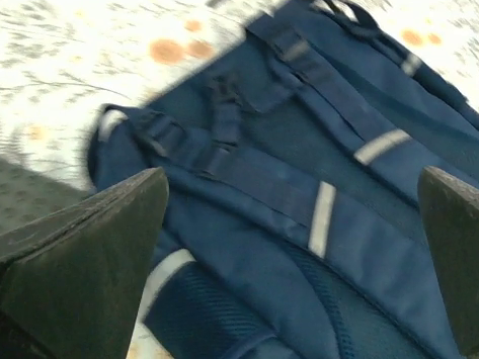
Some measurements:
Compute the distance from the fingertips to the bag at (293, 139). Answer in a sentence.
The gap between the jaw tips and the bag at (293, 139) is about 23.2 centimeters.
What distance separates the reflective strip at (394, 137) from the camera? Answer in a sentence.
From where the picture was taken, the reflective strip at (394, 137) is about 39.0 centimeters away.
Does reaching the reflective strip at (394, 137) mean moving the hand left or right? Answer in a sentence.
In this image, the reflective strip at (394, 137) sits on the gripper's right.
